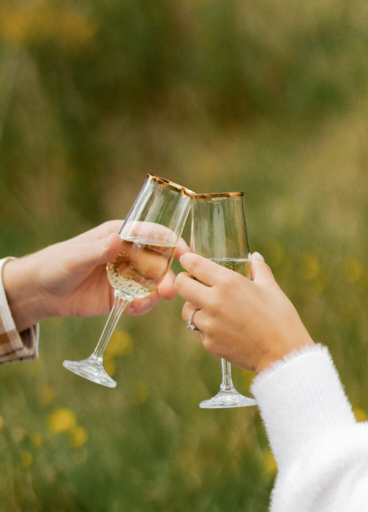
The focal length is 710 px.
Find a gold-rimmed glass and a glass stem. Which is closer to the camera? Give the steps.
Gold-rimmed glass: at (227, 253), depth ≈ 66.0 cm
Glass stem: at (110, 325), depth ≈ 73.6 cm
Compare the depths: 66.0 < 73.6
Closer to the camera: gold-rimmed glass
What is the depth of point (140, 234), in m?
0.69
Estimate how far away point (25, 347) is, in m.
0.84
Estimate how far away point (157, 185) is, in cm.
68.5
